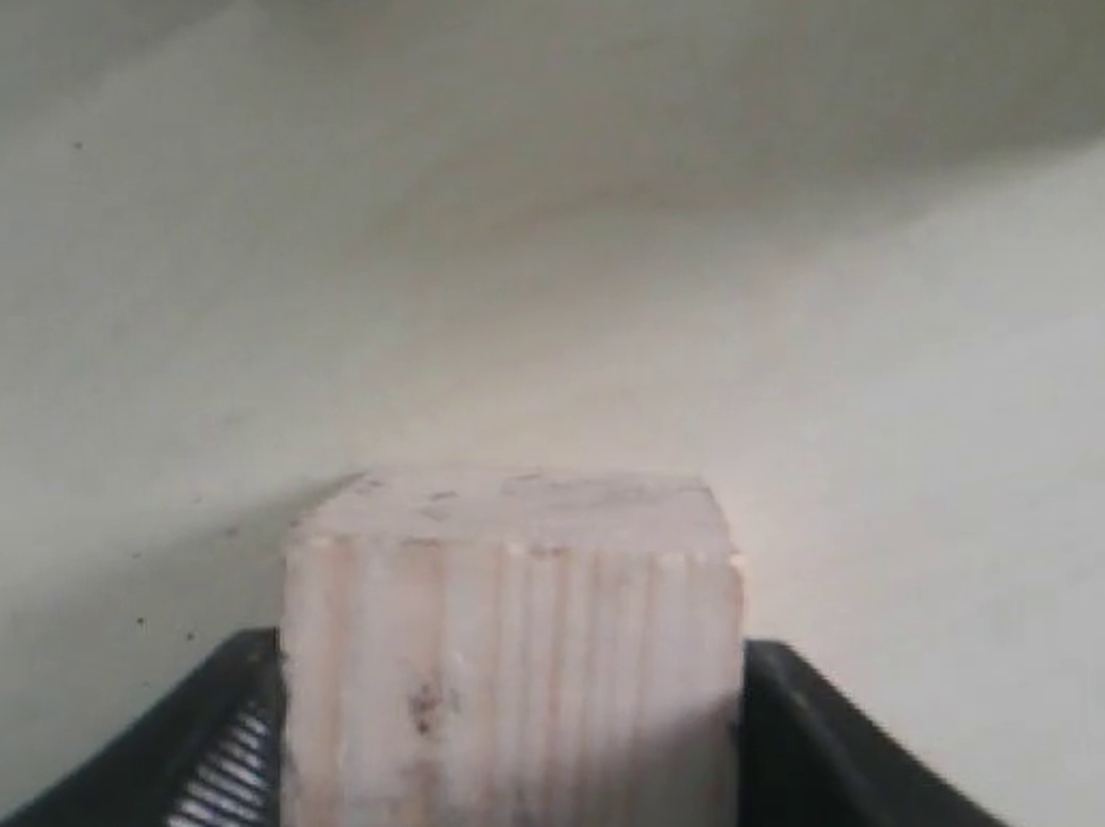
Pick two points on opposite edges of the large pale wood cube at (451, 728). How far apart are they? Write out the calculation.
True size ≈ 4.3 cm
Endpoints: (287, 725), (731, 735)
Apparent size = √((731 - 287)² + (735 - 725)²) = 444 px
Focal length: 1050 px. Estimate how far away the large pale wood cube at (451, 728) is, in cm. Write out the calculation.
Depth = focal length · true size / apparent size = 1050 · 4.3 / 444 = 10.2 cm
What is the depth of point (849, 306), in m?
0.15
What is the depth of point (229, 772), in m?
0.09
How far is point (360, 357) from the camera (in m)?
0.16
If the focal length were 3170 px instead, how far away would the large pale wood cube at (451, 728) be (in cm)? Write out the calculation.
Depth = focal length · true size / apparent size = 3170 · 4.3 / 444 = 30.7 cm
